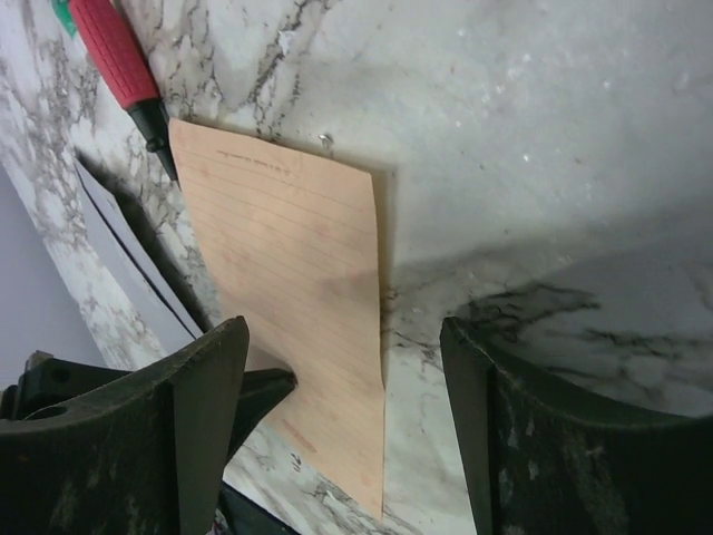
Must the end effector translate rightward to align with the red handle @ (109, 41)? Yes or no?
No

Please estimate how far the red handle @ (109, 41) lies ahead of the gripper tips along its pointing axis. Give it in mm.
142

